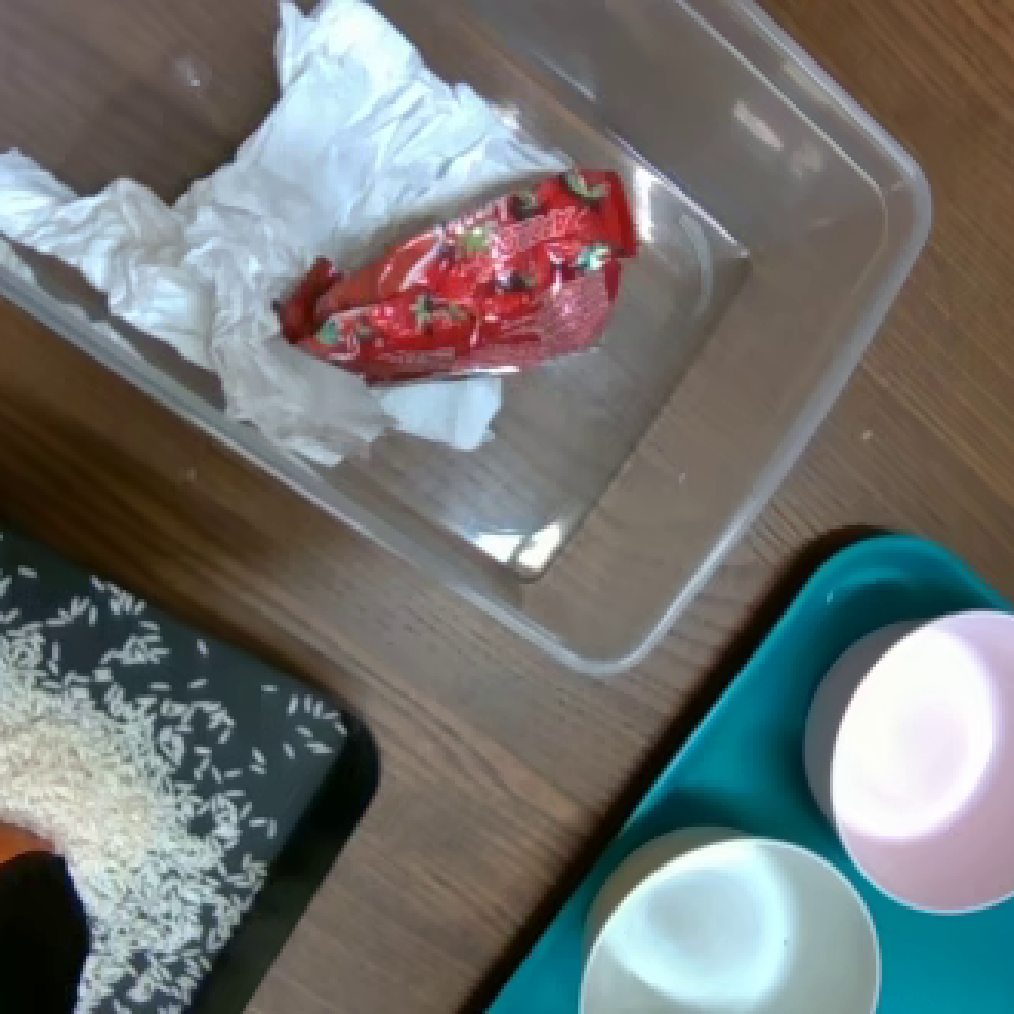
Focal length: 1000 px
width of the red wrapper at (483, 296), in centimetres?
5 centimetres
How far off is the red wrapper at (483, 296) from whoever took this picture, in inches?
12 inches
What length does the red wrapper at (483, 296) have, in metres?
0.11 metres
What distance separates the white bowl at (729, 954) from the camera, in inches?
16 inches
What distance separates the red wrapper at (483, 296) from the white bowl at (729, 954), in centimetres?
28 centimetres
